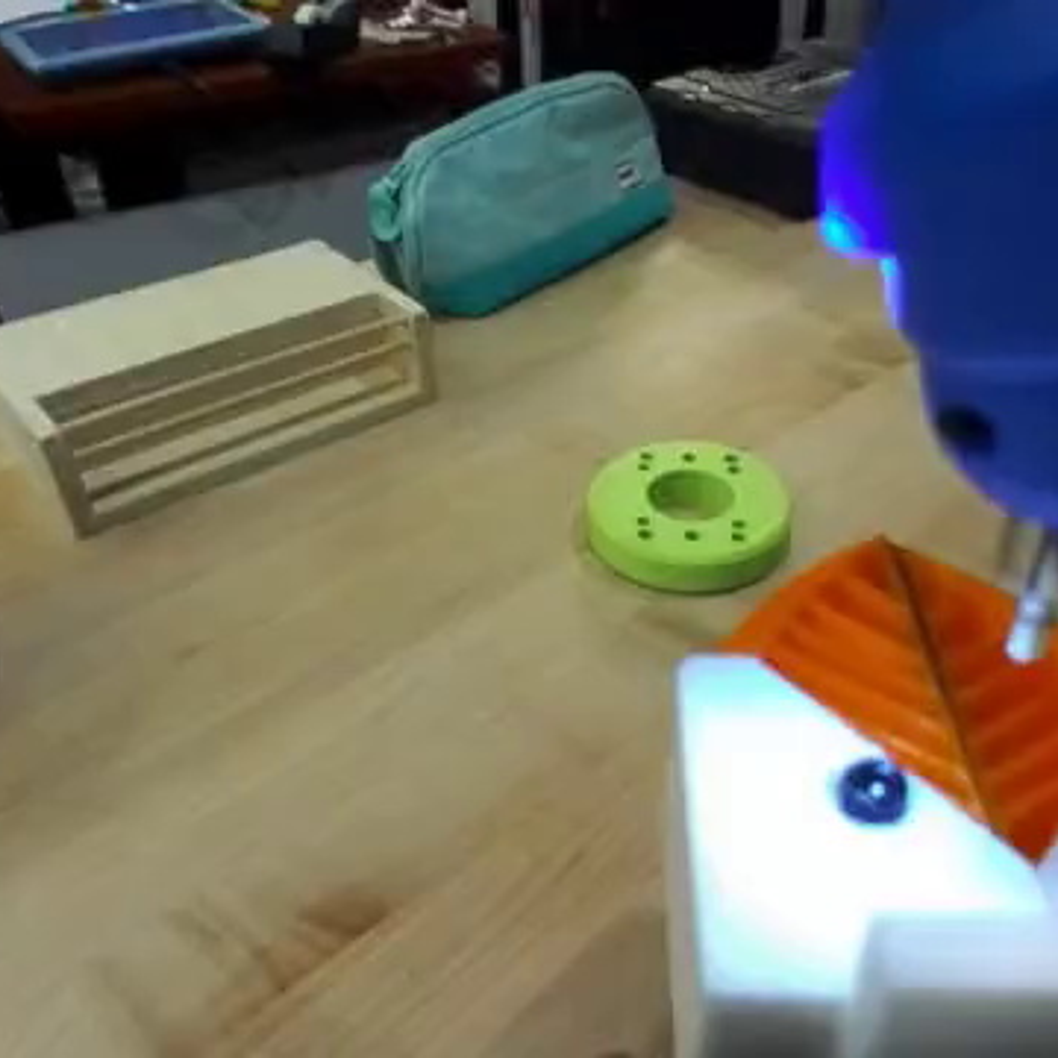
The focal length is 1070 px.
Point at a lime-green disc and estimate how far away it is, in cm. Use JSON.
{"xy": [686, 501], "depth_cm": 47.8}
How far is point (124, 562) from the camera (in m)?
0.45
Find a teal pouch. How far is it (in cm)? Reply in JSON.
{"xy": [530, 186], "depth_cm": 64.3}
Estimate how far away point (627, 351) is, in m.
0.60
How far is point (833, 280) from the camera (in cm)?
68.2
